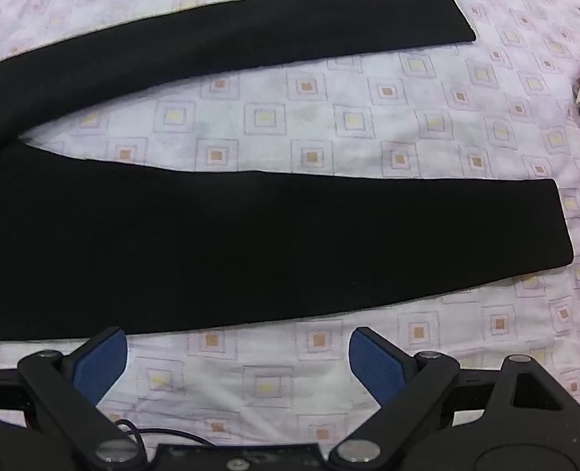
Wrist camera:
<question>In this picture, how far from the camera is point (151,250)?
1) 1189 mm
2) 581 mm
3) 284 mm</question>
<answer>3</answer>
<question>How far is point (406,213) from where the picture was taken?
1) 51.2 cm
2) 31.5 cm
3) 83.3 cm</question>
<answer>2</answer>
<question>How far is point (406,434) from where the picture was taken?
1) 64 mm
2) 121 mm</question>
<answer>1</answer>
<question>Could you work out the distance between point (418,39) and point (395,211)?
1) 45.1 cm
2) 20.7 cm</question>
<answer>2</answer>
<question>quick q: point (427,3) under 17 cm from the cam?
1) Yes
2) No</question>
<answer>2</answer>
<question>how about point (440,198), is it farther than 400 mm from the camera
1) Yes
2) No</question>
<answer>2</answer>
